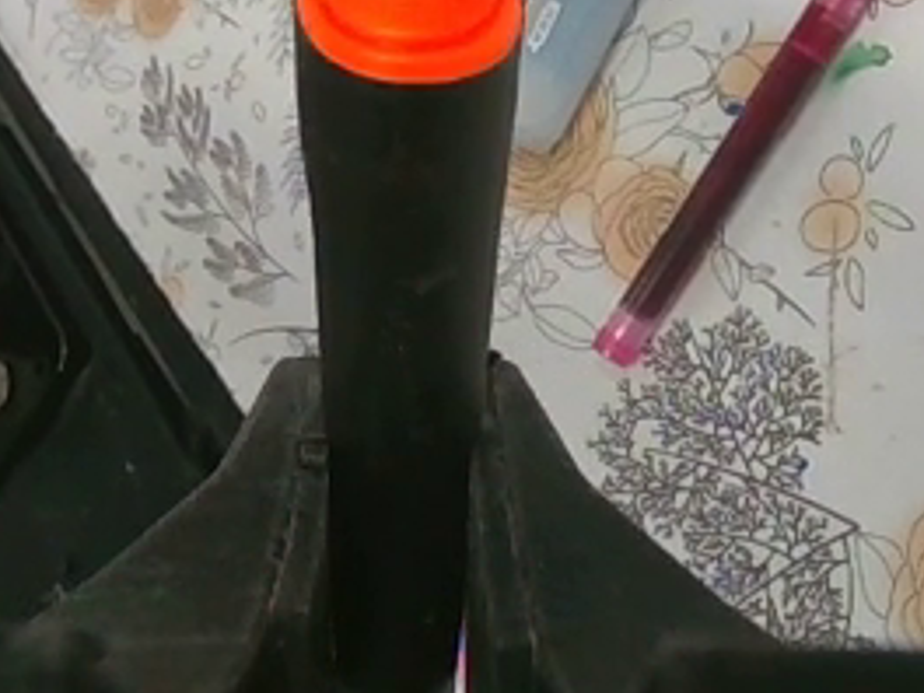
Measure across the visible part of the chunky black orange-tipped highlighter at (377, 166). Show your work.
Actual span ~ 1.4 cm
Edges: (306, 166), (505, 166)
Span in pixels = 505 - 306 = 199 px
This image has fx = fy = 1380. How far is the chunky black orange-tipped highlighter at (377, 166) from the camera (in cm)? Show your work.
Depth = focal length * actual span / span in pixels = 1380 * 1.4 / 199 = 9.7 cm
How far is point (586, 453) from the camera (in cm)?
30.3
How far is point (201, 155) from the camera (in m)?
0.42
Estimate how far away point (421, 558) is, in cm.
12.2
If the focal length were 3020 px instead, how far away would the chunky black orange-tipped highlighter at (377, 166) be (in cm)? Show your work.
Depth = focal length * actual span / span in pixels = 3020 * 1.4 / 199 = 21.2 cm
